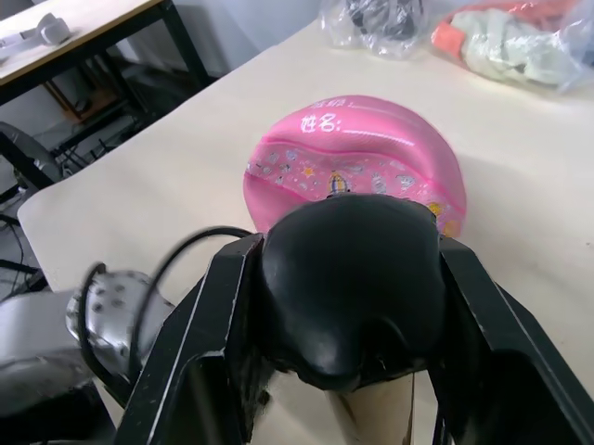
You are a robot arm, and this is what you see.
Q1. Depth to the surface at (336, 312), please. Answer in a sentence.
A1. From where the picture was taken, the surface at (336, 312) is about 6.1 cm away.

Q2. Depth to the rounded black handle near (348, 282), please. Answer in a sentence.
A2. From where the picture was taken, the rounded black handle near (348, 282) is about 6.3 cm away.

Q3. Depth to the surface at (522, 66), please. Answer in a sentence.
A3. From where the picture was taken, the surface at (522, 66) is about 43.4 cm away.

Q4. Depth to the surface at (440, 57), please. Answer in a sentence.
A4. From where the picture was taken, the surface at (440, 57) is about 56.3 cm away.

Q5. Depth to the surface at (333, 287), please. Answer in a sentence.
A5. From where the picture was taken, the surface at (333, 287) is about 6.3 cm away.

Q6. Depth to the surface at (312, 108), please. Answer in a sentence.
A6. From where the picture was taken, the surface at (312, 108) is about 27.8 cm away.

